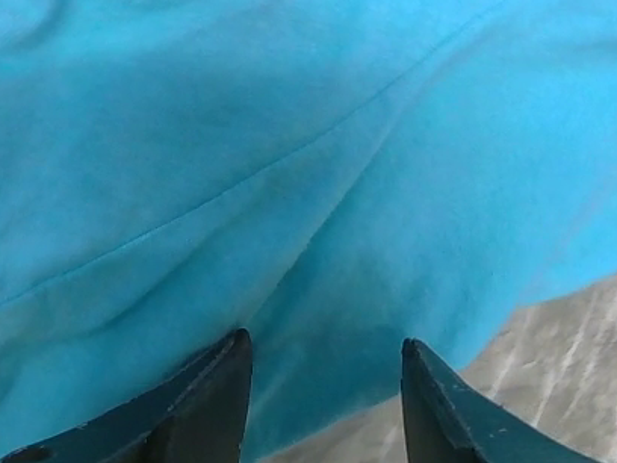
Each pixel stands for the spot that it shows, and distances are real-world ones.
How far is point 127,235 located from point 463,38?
10.2 centimetres

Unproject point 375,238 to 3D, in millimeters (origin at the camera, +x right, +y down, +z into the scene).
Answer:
(19, 2, 162)

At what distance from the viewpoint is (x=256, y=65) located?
0.141 metres

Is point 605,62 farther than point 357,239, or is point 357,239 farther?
point 605,62

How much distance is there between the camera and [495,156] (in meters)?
0.173

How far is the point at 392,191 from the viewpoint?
0.163 meters

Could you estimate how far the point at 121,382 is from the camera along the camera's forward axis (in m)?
0.137

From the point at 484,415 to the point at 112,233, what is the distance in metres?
0.087

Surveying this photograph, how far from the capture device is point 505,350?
0.642 ft

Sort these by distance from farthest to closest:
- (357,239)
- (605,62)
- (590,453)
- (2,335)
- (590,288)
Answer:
(590,453) > (590,288) > (605,62) > (357,239) > (2,335)

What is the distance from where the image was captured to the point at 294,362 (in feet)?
0.522

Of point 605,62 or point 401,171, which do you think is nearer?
point 401,171

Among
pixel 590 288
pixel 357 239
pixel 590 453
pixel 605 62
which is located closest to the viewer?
pixel 357 239

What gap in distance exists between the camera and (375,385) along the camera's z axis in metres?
0.171

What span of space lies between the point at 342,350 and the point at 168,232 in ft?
0.193

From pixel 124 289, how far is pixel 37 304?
1.8 cm

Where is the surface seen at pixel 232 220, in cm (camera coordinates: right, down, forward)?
(-1.8, -0.2, 14.4)

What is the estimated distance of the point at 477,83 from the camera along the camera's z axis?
16.8 centimetres

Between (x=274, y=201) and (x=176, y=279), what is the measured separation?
1.18 inches

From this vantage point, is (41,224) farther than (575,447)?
No

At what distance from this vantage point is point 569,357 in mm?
211

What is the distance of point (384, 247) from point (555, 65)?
0.077 m

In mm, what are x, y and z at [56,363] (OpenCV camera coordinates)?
(-56, 30, 133)
